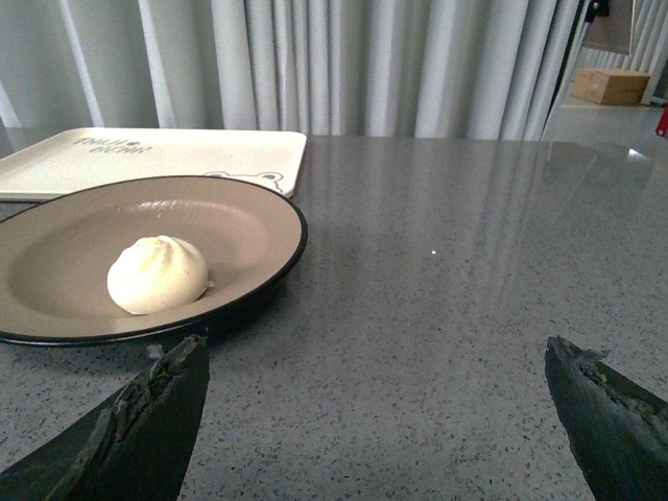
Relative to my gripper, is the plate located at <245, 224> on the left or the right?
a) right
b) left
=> b)
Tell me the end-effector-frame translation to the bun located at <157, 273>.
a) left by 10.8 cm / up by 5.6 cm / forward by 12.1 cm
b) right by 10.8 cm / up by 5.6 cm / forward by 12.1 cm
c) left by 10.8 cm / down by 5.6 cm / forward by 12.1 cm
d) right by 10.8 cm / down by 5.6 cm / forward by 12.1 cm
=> c)
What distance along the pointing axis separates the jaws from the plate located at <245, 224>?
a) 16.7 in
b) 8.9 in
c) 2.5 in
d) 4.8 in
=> b)
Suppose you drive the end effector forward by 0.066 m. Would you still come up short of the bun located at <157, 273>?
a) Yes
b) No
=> a)
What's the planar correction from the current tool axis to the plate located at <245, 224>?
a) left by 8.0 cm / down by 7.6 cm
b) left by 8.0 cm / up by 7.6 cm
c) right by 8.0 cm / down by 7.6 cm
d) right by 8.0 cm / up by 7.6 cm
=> a)
